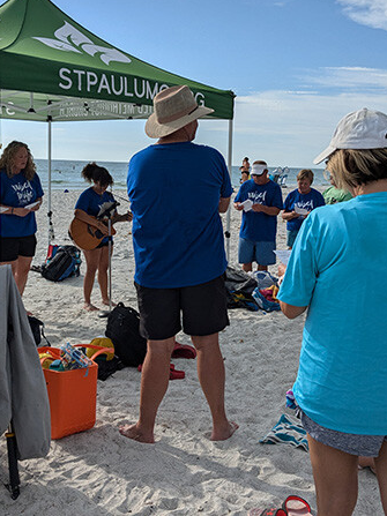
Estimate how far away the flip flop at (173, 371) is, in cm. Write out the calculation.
Endpoints: (138, 371), (184, 371)
True span ≈ 35.3 cm
Span in the image = 184 − 138 = 46 px
Focal length ≈ 520 px
Distance from the camera = focal length × true span ÷ span in the image = 520 × 35.3 ÷ 46 = 399.0 cm
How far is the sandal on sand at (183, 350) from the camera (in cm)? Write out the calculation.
Endpoints: (171, 353), (196, 353)
True span ≈ 20.9 cm
Span in the image = 196 − 171 = 25 px
Distance from the camera = focal length × true span ÷ span in the image = 520 × 20.9 ÷ 25 = 434.7 cm
